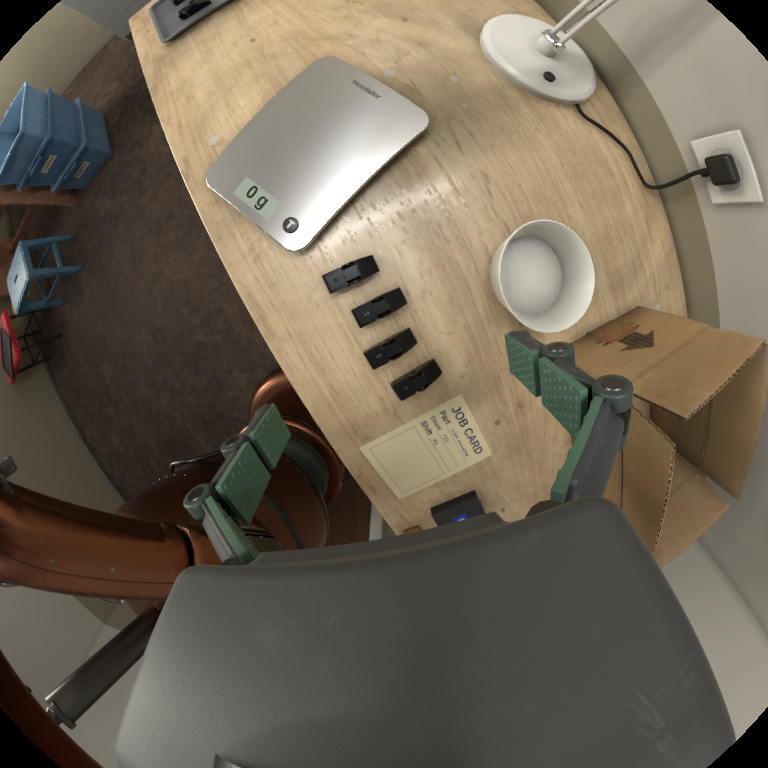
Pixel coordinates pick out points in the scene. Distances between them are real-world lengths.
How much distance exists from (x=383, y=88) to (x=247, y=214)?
210mm

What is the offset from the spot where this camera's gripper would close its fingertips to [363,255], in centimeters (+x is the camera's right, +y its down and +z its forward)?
(-2.6, -14.1, 13.5)

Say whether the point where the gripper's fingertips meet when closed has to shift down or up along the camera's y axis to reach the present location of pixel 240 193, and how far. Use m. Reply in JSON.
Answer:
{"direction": "up", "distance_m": 0.213}

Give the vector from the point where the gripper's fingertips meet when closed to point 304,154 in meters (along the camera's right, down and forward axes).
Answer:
(-0.088, -0.246, 0.079)

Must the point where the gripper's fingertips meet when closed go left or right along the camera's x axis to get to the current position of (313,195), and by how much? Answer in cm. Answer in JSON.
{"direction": "left", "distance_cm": 7.7}

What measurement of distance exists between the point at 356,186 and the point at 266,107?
6.31 inches

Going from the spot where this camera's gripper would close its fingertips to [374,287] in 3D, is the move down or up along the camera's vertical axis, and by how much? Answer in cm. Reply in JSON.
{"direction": "up", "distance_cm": 10.7}

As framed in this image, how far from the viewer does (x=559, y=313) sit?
29.5 centimetres

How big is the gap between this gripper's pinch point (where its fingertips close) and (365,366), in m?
0.182

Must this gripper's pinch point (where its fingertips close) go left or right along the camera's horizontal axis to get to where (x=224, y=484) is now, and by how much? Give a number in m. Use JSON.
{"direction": "left", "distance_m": 0.071}

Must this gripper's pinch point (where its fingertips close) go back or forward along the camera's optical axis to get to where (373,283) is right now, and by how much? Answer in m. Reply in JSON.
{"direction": "forward", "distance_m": 0.146}

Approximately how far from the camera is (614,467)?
0.257 metres

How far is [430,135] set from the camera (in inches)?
9.99

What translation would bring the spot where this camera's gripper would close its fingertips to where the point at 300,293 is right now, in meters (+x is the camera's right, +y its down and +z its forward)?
(-0.097, -0.104, 0.150)

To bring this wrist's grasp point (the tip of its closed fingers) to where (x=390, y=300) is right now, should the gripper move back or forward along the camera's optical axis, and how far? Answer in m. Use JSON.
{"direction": "forward", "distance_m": 0.136}

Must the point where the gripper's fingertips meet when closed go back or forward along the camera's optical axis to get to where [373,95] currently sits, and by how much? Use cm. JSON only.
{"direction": "forward", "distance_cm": 5.1}

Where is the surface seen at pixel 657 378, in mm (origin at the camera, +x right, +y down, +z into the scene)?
(237, -5, 187)

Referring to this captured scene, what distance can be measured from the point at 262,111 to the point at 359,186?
16.2cm

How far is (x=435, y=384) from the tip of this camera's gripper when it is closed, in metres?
0.194

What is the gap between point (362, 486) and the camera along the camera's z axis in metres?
0.410
